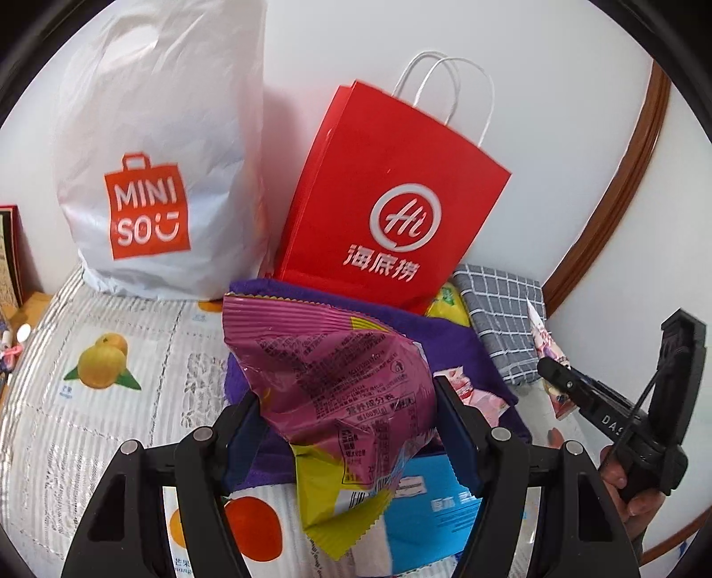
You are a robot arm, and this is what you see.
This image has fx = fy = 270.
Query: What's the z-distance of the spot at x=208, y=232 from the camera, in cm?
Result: 21.8 centimeters
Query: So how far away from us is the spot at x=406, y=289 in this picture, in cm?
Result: 36.5 centimeters
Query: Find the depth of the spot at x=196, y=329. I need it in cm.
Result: 25.1 centimeters
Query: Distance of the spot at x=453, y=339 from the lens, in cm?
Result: 39.6 centimeters
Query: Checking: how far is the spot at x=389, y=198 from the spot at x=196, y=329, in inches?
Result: 9.6 inches
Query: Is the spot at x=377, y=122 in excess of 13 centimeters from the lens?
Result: yes
